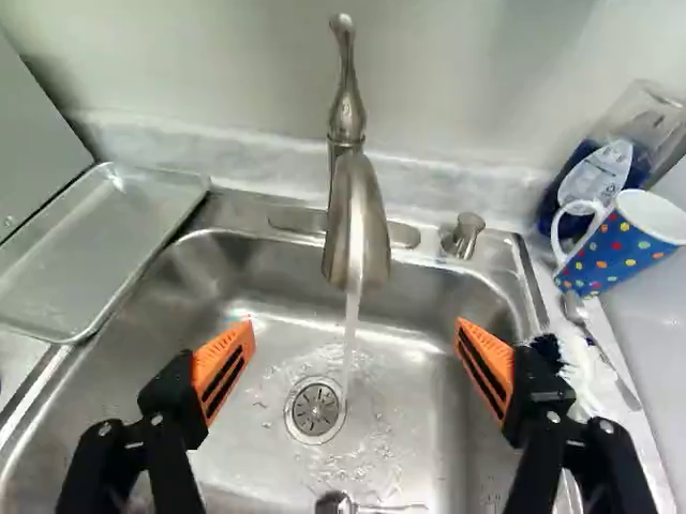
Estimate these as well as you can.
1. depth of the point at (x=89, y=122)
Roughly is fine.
0.45 metres
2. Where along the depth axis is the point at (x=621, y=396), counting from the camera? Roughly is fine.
0.31 metres
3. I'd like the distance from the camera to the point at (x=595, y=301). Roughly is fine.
0.39 metres
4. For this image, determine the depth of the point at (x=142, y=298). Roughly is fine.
0.37 metres
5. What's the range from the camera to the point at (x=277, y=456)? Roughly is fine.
0.44 metres
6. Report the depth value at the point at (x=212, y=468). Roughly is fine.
0.42 metres
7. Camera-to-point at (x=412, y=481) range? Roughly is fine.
0.42 metres
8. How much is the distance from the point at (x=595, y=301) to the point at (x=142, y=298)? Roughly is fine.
0.68 metres
